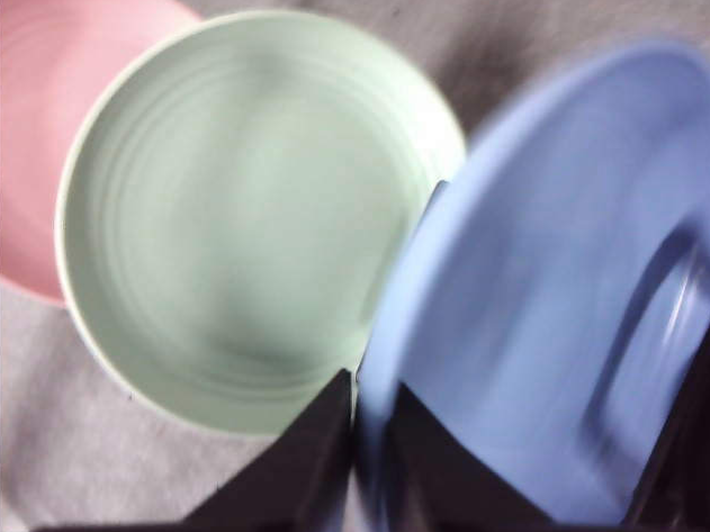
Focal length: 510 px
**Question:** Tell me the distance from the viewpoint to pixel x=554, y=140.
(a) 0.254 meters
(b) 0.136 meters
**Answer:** (b)

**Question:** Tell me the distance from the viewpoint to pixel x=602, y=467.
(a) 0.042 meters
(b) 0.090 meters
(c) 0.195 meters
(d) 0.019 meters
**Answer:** (c)

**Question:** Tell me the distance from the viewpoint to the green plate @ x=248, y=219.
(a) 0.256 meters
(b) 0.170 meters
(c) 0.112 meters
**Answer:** (a)

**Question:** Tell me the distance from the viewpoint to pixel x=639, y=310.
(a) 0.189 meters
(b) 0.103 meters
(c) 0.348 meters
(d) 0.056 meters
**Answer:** (a)

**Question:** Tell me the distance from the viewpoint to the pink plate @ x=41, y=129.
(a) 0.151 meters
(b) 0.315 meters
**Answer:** (b)

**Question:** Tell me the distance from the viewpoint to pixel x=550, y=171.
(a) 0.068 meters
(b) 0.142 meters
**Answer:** (b)

